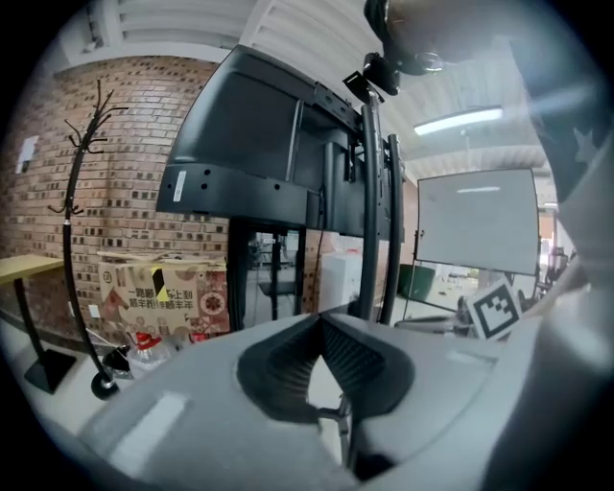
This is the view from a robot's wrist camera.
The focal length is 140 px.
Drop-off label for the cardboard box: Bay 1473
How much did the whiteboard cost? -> The photo can't show what the whiteboard cost.
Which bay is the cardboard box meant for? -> The cardboard box should go to Bay 1473.
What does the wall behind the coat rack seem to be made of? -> Brick, or a brick-like covering.
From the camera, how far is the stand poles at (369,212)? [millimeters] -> 401mm
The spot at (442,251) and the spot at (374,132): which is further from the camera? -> the spot at (442,251)
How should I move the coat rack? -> Grip it by its upright pole and keep it vertical so it doesn't tip over.
